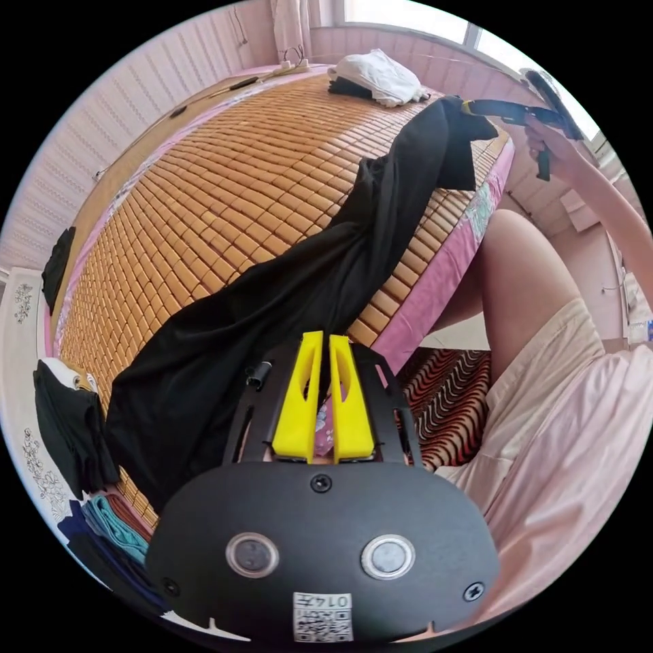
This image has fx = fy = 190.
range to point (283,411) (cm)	7.2
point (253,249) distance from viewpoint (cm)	21.3
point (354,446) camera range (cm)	6.1
